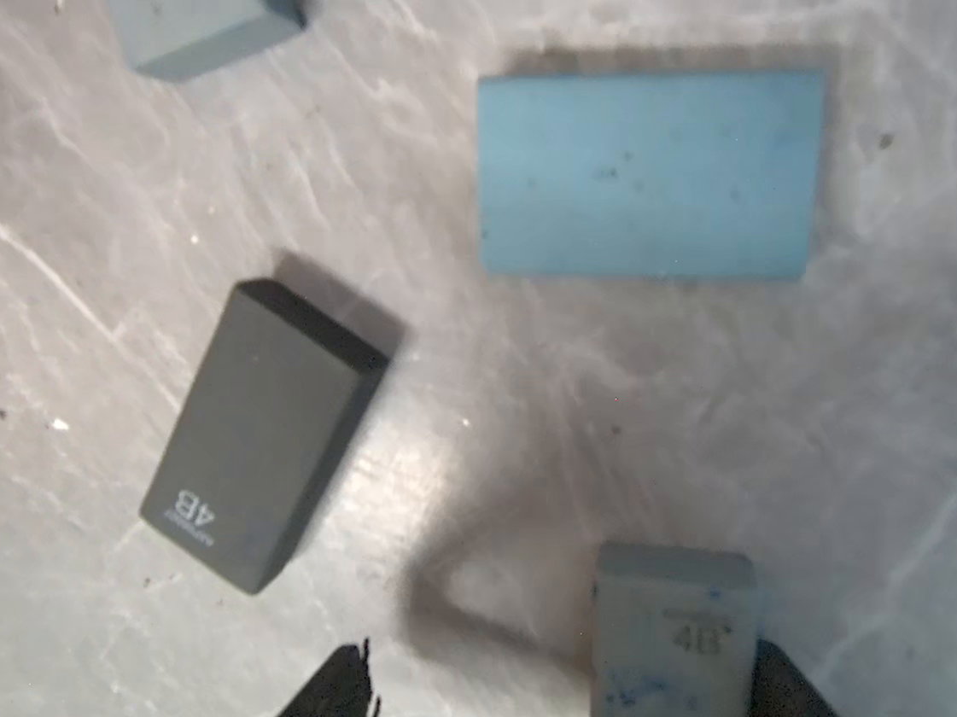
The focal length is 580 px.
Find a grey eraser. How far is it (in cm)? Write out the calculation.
Pixel: (669, 692)
Opposite edges: (591, 688), (749, 703)
Apparent size = sqrt((749 - 591)^2 + (703 - 688)^2) = 159 px
Actual size ≈ 2.4 cm
Distance from the camera = focal length * actual size / apparent size = 580 * 2.4 / 159 = 8.8 cm
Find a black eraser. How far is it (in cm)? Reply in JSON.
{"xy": [264, 436], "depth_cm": 9.2}
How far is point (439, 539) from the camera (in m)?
0.101
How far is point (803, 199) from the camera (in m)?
0.073
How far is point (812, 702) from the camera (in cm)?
7.8
